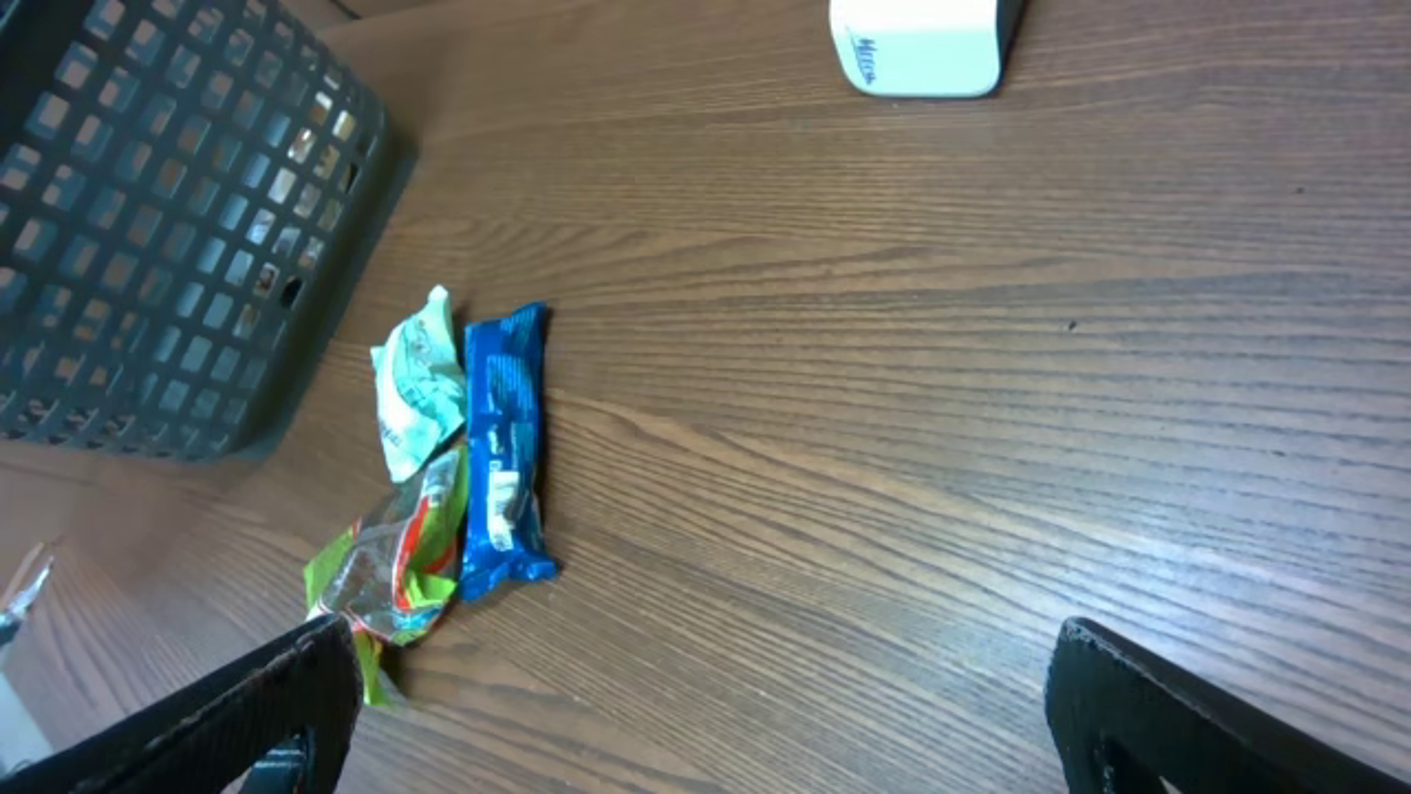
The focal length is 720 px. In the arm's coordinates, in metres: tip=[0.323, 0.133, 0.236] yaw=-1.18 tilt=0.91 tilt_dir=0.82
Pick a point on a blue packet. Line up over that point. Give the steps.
Blue packet: at (501, 554)
Going straight down, the gripper lands at: (979, 670)
Offset right in the picture ≈ -0.247 m
Offset up in the picture ≈ 0.060 m
Picture right, in the arm's axes = (cos(yaw), sin(yaw)) = (cos(-1.18), sin(-1.18)) = (0.381, -0.925)
Picture up, in the arm's axes = (-sin(yaw), cos(yaw)) = (0.925, 0.381)
Move = offset right × picture right + offset up × picture up = -0.247 × (0.381, -0.925) + 0.060 × (0.925, 0.381) = (-0.039, 0.251) m
Target = tip + move = (0.323, 0.133) + (-0.039, 0.251) = (0.284, 0.384) m
Distance to move = √((-0.039)² + 0.251²) = 0.254 m
Lined up before the move (within 0.02 m)? 0.254 ≥ 0.02, so no
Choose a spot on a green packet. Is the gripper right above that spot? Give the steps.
Green packet: at (380, 576)
Going straight down, the gripper lands at: (979, 670)
Offset right in the picture ≈ -0.320 m
Offset up in the picture ≈ 0.050 m
Picture right, in the arm's axes = (cos(yaw), sin(yaw)) = (cos(-1.18), sin(-1.18)) = (0.381, -0.925)
Picture up, in the arm's axes = (-sin(yaw), cos(yaw)) = (0.925, 0.381)
Move = offset right × picture right + offset up × picture up = -0.320 × (0.381, -0.925) + 0.050 × (0.925, 0.381) = (-0.076, 0.315) m
Target = tip + move = (0.323, 0.133) + (-0.076, 0.315) = (0.247, 0.448) m
Distance to move = √((-0.076)² + 0.315²) = 0.324 m
Lined up (within 0.02 m)? 0.324 ≥ 0.02, so no
